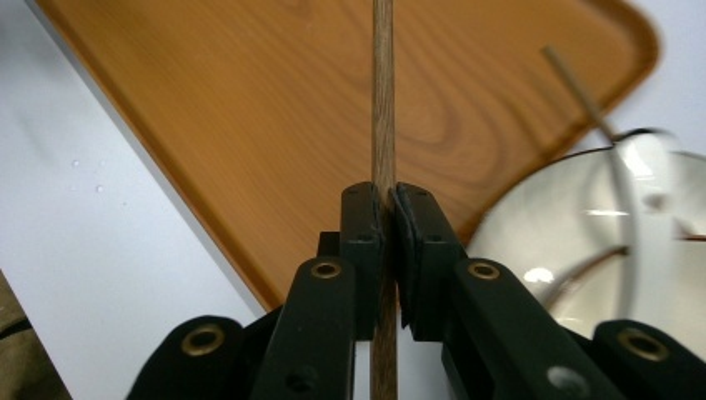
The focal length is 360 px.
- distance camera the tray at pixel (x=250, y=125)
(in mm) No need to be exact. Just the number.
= 201
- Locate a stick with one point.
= (x=383, y=100)
